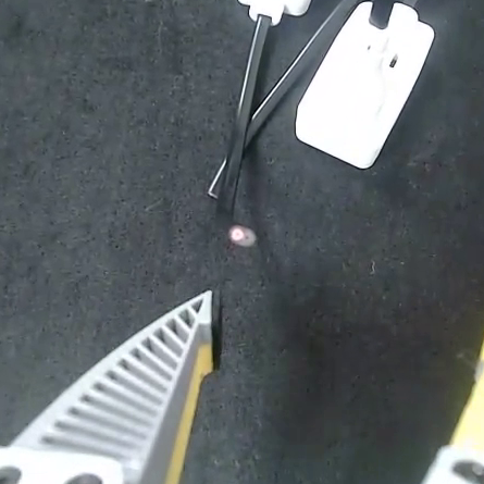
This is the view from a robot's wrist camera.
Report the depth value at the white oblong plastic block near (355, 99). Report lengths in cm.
15
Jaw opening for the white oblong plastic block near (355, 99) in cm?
3
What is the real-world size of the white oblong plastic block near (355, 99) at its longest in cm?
5
